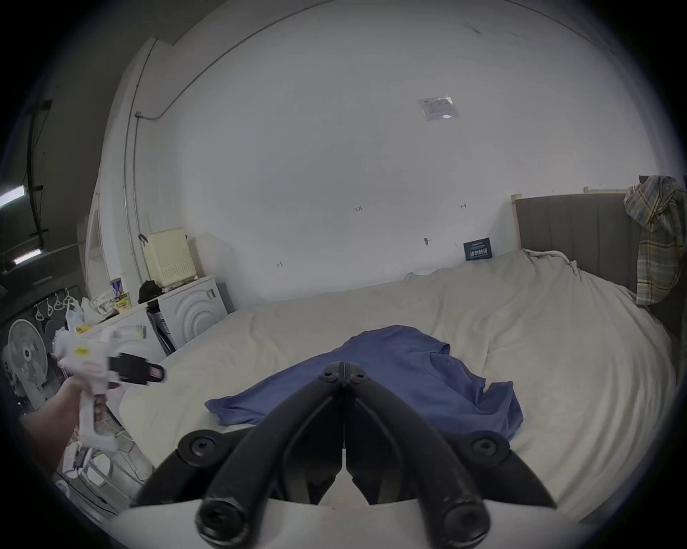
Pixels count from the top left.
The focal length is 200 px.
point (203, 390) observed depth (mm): 498
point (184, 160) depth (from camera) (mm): 1404
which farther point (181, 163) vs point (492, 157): point (181, 163)
